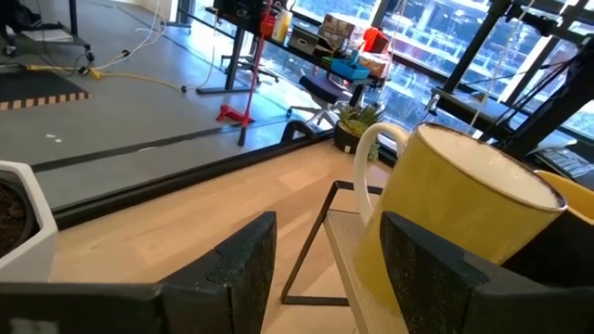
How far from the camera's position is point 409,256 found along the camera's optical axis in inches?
3.24

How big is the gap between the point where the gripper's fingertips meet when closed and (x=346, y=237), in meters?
0.161

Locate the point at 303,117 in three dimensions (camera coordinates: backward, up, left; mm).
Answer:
(-3096, 541, -33)

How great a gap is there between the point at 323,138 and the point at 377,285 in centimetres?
59.0

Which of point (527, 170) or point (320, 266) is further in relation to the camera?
point (320, 266)

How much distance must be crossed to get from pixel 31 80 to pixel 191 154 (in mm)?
1317

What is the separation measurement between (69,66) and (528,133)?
122.63 inches

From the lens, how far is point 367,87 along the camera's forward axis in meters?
2.260

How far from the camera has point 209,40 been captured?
3727mm

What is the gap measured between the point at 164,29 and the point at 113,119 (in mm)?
2359

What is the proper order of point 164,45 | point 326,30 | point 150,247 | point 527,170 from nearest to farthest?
point 527,170 < point 150,247 < point 326,30 < point 164,45

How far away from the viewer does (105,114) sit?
2.080 m

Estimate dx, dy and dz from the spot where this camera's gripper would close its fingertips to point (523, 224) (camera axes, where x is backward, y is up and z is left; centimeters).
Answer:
(-4.2, -0.9, -10.4)

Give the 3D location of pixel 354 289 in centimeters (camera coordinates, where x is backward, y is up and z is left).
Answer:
(-22.0, -8.8, -4.0)

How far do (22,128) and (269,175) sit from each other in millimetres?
1920

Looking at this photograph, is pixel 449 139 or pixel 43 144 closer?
pixel 449 139

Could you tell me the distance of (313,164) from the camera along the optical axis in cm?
65.9

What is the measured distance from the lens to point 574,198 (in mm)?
242

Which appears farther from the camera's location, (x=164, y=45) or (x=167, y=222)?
(x=164, y=45)

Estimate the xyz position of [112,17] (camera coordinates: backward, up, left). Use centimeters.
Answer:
(-388.6, 199.8, 244.6)

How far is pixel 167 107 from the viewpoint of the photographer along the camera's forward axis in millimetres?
2447

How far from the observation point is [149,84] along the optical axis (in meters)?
2.681

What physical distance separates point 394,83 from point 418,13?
0.706m

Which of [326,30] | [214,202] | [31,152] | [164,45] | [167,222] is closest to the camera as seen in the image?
[167,222]

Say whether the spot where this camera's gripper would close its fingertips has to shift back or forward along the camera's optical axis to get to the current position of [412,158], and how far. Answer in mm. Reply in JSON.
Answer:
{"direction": "forward", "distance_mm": 64}

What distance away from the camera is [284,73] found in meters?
3.586

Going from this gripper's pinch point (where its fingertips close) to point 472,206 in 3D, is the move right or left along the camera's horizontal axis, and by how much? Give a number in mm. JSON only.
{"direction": "right", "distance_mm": 78}
